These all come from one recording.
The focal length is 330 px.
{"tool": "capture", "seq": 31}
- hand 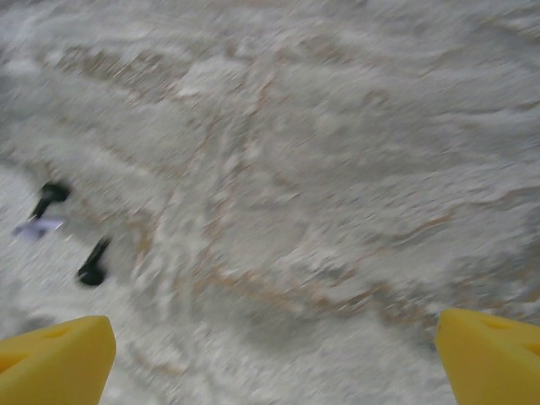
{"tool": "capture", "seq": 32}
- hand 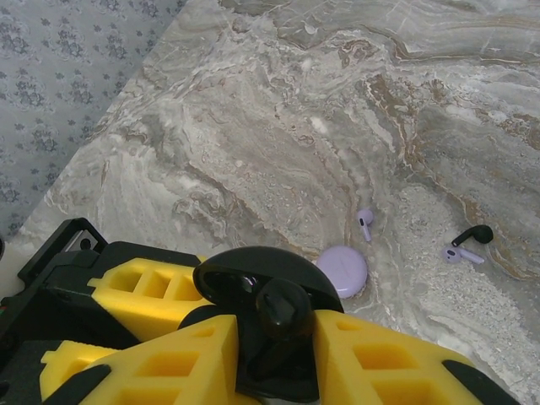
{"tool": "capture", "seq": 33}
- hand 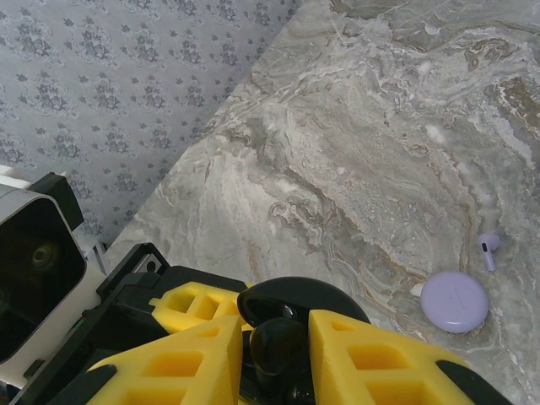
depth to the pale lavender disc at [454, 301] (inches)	10.3
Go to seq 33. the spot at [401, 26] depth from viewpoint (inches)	19.0
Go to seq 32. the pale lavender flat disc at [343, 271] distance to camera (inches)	12.0
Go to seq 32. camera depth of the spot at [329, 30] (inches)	18.5
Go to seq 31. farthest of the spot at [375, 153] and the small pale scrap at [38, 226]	small pale scrap at [38, 226]
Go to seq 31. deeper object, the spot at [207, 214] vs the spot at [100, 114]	spot at [100, 114]
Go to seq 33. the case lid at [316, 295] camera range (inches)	4.2
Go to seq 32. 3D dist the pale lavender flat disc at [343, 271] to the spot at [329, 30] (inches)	13.8
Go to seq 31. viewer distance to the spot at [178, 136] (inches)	9.2
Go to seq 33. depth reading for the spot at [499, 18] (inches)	15.4
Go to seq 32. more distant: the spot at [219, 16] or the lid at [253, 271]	spot at [219, 16]
